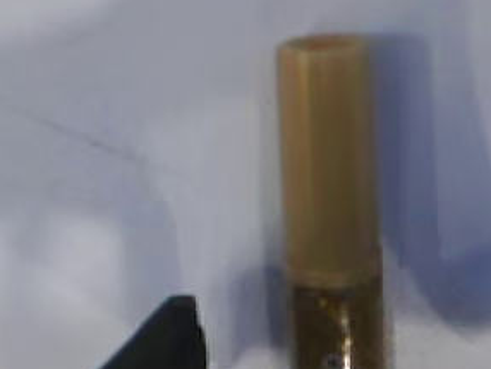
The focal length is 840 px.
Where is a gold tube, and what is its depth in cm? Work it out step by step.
Pixel: (340, 347)
Opposite edges: (291, 314), (384, 308)
Apparent size = √((384 - 291)² + (314 - 308)²) = 93 px
Real size ≈ 1.3 cm
Depth = focal length × real size / apparent size = 840 × 1.3 / 93 = 11.7 cm
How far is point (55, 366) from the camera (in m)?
0.130
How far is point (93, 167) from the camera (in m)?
0.120
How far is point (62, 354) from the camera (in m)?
0.130
